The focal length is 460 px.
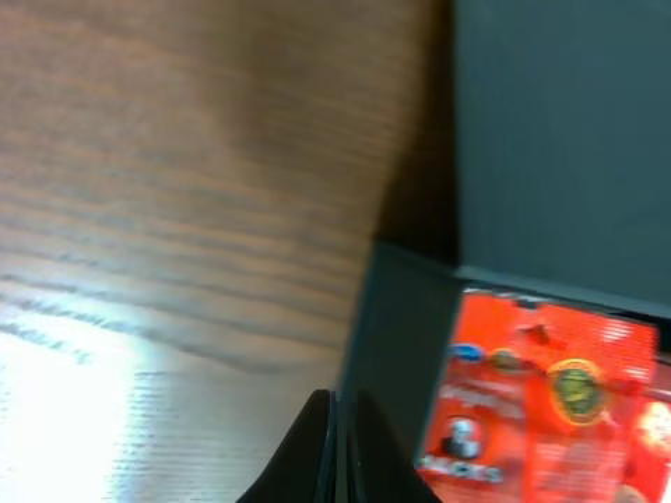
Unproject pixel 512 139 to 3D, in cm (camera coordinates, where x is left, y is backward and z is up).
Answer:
(-7.2, -18.4, 4.6)

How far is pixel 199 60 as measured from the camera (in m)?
0.189

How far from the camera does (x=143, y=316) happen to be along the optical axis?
20.1cm

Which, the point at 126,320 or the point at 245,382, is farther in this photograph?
the point at 245,382

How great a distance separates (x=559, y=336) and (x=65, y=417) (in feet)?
0.710

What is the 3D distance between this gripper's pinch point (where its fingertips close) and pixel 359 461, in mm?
32

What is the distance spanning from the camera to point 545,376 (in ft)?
0.601

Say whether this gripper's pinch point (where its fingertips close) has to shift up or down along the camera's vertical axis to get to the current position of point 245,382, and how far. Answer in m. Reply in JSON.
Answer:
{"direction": "down", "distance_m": 0.030}

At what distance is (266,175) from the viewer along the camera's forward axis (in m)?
0.206

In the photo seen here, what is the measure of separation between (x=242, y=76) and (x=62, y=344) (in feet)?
0.455

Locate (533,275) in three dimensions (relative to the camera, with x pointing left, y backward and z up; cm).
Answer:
(-7.3, -16.6, -0.9)

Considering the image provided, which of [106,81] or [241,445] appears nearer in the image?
[106,81]

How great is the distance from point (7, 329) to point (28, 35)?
0.116 metres

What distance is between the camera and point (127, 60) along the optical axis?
0.181 m

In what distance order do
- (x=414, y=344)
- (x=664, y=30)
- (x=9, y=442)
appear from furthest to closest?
(x=664, y=30), (x=9, y=442), (x=414, y=344)

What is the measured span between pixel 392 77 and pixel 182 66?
0.094m

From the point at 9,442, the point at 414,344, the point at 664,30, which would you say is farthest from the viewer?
the point at 664,30

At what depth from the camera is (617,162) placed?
0.202 metres

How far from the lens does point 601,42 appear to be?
22.6 centimetres

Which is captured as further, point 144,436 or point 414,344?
point 144,436

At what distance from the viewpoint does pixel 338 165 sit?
0.706 ft

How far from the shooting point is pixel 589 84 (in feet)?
0.699

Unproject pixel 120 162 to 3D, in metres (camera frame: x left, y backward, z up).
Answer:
(0.089, -0.187, 0.037)

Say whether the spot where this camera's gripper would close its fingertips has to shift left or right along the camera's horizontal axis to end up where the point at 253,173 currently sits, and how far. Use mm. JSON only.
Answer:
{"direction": "left", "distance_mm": 36}

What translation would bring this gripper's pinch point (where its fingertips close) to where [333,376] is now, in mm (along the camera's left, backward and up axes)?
(1, -140, -31)

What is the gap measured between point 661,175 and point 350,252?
5.95 inches

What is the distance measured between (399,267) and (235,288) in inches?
3.00
